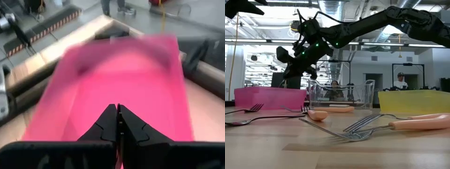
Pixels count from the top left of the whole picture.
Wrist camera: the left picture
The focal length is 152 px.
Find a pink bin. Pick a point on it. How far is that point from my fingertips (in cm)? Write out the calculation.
Where the fingertips would meet: pixel (116, 111), depth ≈ 10.9 cm
Pink bin: pixel (128, 84), depth ≈ 27.3 cm
Forward = object depth - fingertip depth = 27.3 - 10.9 = 16.4 cm
Right of the fingertips ≈ 3.7 cm
Down from the fingertips ≈ -2.0 cm
Straight-line distance = sqrt(forward^2 + right^2 + down^2) = sqrt(16.4^2 + 3.7^2 + (-2.0)^2) = 16.9 cm
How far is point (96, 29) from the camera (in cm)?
40.3
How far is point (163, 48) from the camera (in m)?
0.240
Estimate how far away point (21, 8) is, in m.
3.344
